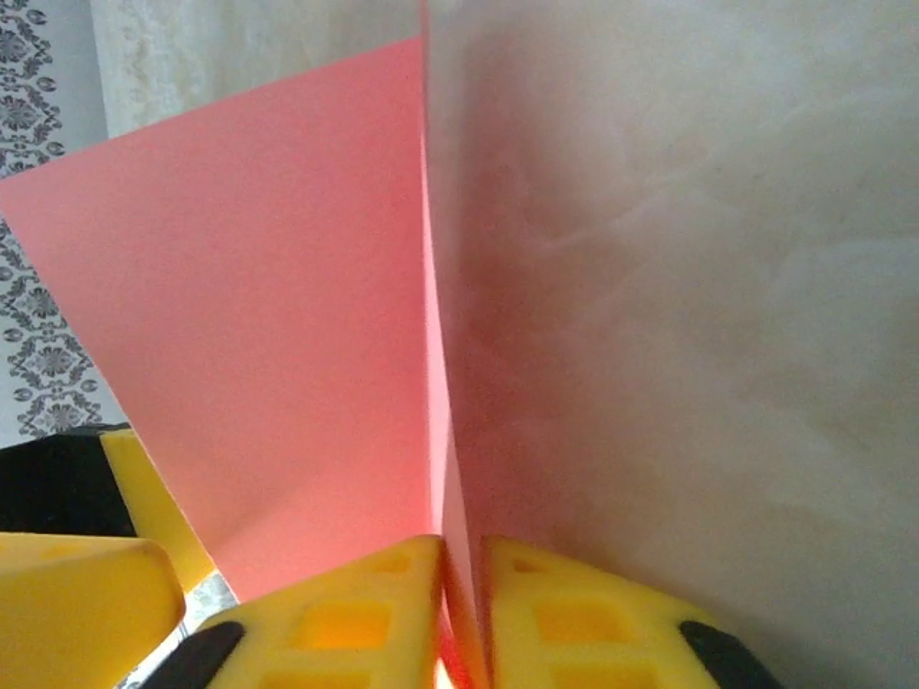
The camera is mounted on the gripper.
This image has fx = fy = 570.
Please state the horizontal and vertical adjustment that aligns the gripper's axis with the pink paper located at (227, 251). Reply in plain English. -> Translate 50 millimetres to the left and 39 millimetres up.
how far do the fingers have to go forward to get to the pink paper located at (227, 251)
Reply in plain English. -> 50 millimetres.
